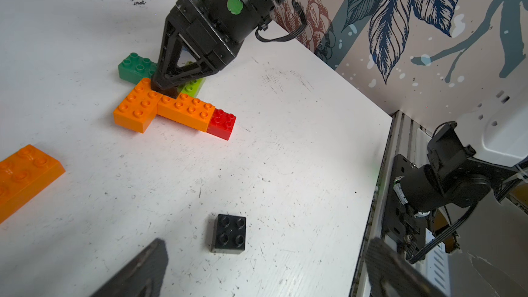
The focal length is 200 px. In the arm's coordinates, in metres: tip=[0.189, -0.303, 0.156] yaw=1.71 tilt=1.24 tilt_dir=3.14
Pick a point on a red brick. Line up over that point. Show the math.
Red brick: at (223, 121)
Going straight down, the gripper lands at: (207, 290)
Error right in the image ≈ -0.018 m (measured in the arm's xy plane; from this camera angle, the point appears right of the landing spot)
Error up in the image ≈ 0.168 m
Image right, in the arm's axes = (cos(yaw), sin(yaw)) = (cos(1.71), sin(1.71)) = (-0.139, 0.990)
Image up, in the arm's axes = (-sin(yaw), cos(yaw)) = (-0.990, -0.139)
Move = error right · image right + error up · image up = -0.018 · (-0.139, 0.990) + 0.168 · (-0.990, -0.139) = (-0.164, -0.041) m
Goal = tip + move = (0.189, -0.303) + (-0.164, -0.041) = (0.025, -0.344) m
Length of the move = √((-0.164)² + (-0.041)²) = 0.169 m
Lined up to begin with (within 0.02 m)? 0.169 ≥ 0.02, so no
